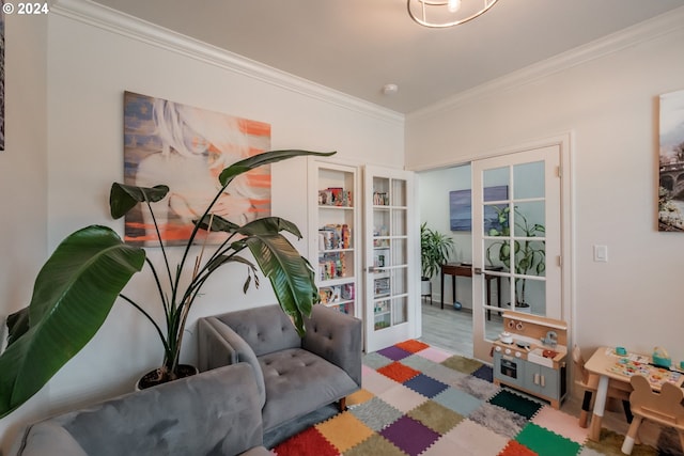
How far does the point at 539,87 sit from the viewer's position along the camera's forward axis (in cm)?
250

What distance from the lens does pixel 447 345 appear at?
326cm

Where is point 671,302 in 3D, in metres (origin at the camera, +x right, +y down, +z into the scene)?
(2.19, 0.50, 1.92)

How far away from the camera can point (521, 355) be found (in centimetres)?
227

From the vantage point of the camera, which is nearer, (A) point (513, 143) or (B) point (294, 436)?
(B) point (294, 436)

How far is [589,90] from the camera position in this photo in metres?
2.24

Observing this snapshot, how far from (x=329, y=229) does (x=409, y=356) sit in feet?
5.13

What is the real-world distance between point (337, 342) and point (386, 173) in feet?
6.37

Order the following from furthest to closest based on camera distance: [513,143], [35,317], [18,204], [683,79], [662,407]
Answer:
[513,143]
[683,79]
[662,407]
[18,204]
[35,317]

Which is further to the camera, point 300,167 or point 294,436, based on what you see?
point 300,167

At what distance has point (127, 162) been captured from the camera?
1931mm

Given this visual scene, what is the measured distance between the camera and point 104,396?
1.85 m

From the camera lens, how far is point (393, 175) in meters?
3.35

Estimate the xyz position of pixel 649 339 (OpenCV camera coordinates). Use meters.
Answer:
(2.12, 0.77, 1.99)

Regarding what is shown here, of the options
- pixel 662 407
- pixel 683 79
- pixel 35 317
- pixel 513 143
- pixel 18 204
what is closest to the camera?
pixel 35 317

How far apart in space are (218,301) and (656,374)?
9.65 feet

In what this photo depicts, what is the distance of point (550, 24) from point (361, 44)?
4.22 feet

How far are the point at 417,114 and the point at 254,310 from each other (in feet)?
9.20

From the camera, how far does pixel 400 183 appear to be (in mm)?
3508

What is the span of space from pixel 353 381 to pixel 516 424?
3.68 ft

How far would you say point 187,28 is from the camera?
6.61ft

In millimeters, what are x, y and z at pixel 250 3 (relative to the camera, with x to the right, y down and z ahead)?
(-565, -1387, 1782)

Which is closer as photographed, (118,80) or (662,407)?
(662,407)
